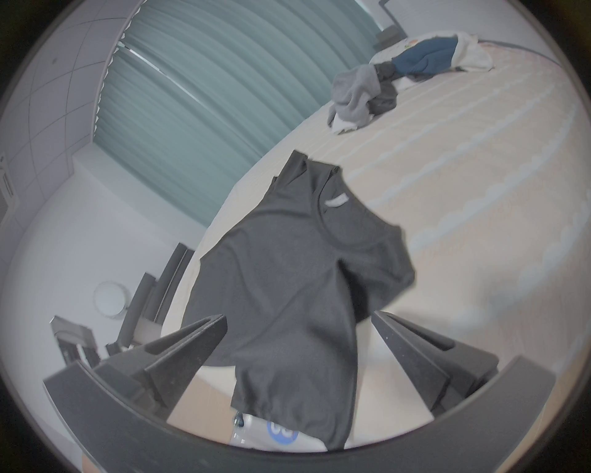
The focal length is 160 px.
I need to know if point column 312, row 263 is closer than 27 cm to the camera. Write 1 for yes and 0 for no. 1
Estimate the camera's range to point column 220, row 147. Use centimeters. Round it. 151 cm
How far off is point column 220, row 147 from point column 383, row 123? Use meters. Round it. 1.77 m
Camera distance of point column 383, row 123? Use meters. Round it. 0.26 m
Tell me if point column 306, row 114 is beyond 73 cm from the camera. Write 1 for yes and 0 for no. 1
